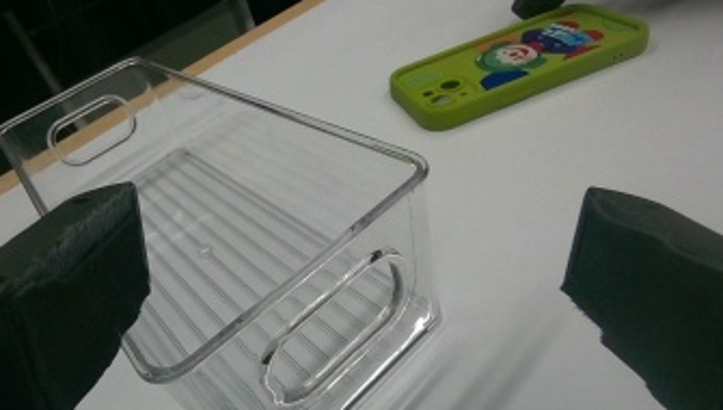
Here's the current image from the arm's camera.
<question>Guess how far point (357, 98) is from the lens. Give it in metres. Tell me briefly.</question>
<answer>Somewhere near 0.346 m.</answer>
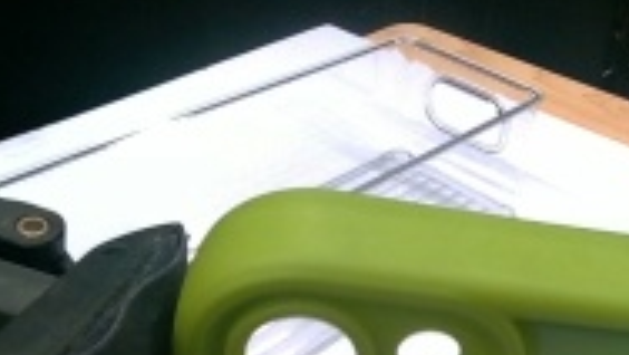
<question>Guess how far point (135, 132) is from the lens. Give it in metres. Tell me briefly.</question>
<answer>Somewhere near 0.458 m.</answer>
